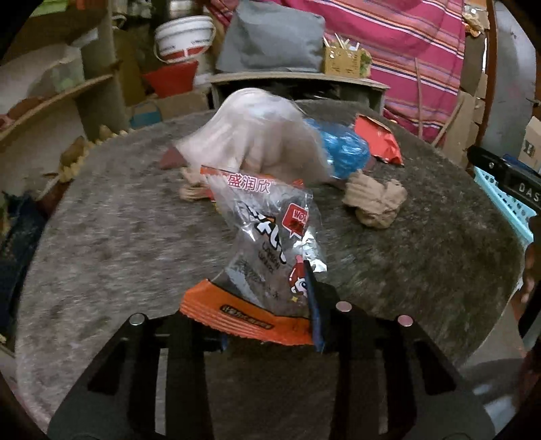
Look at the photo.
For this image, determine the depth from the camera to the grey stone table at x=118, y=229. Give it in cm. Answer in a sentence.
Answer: From the viewpoint of this photo, the grey stone table at x=118, y=229 is 18.5 cm away.
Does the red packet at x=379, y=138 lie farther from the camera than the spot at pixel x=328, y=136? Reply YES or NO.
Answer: YES
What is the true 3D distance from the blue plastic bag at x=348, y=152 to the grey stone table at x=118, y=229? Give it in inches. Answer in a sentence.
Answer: The direct distance between the blue plastic bag at x=348, y=152 and the grey stone table at x=118, y=229 works out to 10.0 in.
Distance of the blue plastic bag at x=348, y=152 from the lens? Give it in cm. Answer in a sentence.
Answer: Relative to the camera, the blue plastic bag at x=348, y=152 sits at a depth of 18.7 cm.
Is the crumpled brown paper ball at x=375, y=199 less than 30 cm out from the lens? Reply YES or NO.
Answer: YES
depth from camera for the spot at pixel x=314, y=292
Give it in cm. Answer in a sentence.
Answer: Measured from the camera, the spot at pixel x=314, y=292 is 8.5 cm away.
